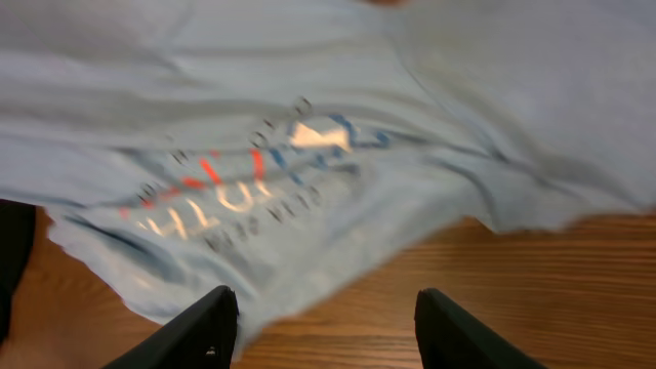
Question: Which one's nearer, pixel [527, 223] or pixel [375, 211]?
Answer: pixel [527, 223]

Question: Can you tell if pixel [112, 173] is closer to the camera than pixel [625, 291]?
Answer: No

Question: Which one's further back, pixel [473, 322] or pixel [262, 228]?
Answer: pixel [262, 228]

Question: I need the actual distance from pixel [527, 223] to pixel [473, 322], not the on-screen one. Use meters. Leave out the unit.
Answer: 0.192

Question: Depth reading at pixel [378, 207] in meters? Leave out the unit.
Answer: 0.267

